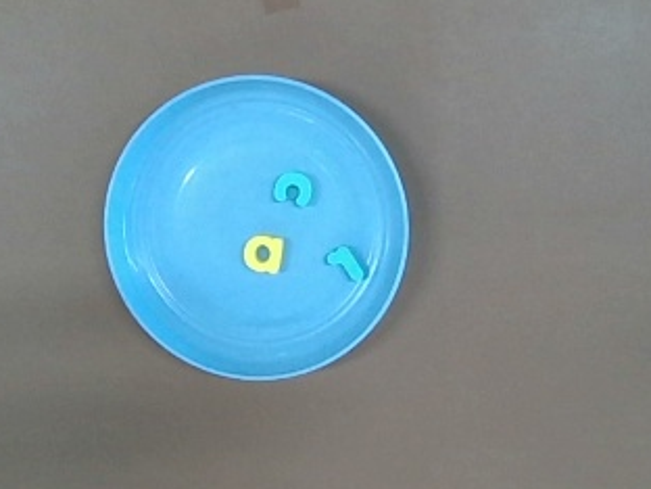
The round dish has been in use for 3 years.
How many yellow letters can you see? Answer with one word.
One
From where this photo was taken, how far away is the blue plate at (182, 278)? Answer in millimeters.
545 millimeters
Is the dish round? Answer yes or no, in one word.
Yes
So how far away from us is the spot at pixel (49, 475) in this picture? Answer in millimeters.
577 millimeters
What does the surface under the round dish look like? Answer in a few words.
Plain brownish-grey surface
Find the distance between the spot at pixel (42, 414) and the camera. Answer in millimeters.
571 millimeters
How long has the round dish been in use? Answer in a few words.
3 years
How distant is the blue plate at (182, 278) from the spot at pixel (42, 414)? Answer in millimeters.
145 millimeters
